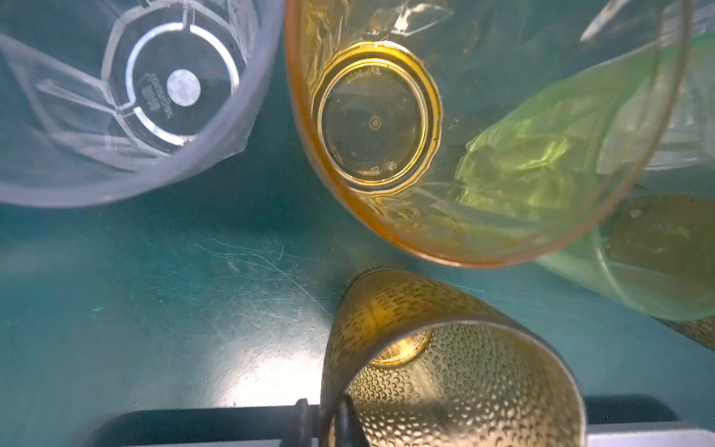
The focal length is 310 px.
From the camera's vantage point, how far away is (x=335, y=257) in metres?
0.155

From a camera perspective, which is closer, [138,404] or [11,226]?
[11,226]

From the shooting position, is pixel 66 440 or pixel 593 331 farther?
pixel 593 331

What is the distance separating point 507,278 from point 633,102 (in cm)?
11.6

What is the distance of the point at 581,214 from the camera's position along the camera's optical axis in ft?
0.256

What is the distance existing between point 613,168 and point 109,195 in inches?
4.21

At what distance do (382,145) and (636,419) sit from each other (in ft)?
0.738

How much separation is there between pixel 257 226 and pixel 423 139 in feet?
0.285

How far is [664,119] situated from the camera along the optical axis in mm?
73

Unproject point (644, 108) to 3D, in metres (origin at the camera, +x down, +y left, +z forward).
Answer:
(-0.023, -0.061, 0.075)

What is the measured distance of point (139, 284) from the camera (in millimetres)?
135

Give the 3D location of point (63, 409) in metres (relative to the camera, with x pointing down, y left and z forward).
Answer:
(0.083, 0.141, 0.132)

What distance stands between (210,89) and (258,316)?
10.0cm

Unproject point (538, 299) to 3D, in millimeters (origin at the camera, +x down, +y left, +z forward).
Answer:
(39, -98, 185)

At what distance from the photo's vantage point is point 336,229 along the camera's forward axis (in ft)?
0.503

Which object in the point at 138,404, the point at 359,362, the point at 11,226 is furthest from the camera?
the point at 138,404

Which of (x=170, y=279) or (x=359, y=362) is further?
(x=170, y=279)

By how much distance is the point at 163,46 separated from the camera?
124mm

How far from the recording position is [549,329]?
190 mm

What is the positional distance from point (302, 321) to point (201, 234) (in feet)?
0.207

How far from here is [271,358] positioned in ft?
0.505

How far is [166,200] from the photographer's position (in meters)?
0.133

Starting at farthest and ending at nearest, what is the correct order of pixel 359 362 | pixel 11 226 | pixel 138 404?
pixel 138 404, pixel 11 226, pixel 359 362
